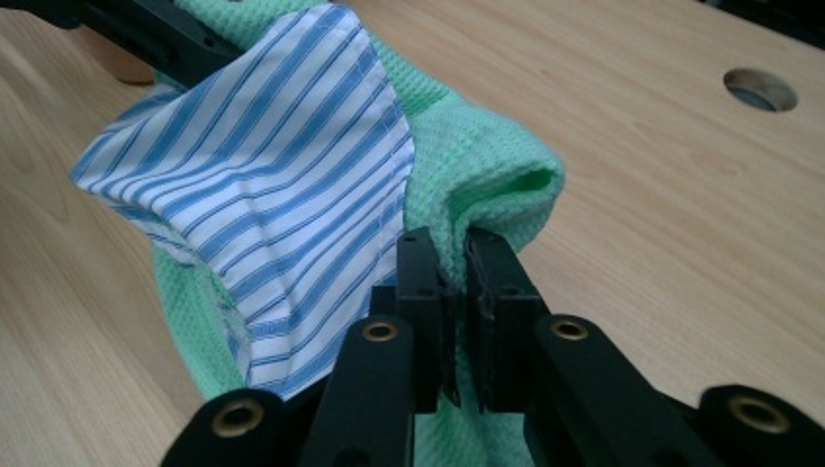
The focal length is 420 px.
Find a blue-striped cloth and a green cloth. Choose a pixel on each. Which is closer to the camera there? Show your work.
Blue-striped cloth: at (250, 166), depth ≈ 12.3 cm
Green cloth: at (485, 181), depth ≈ 9.5 cm
Depths: 9.5 < 12.3
Answer: green cloth
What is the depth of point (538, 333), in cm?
6.8
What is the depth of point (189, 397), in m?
0.176
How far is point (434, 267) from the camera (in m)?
0.085
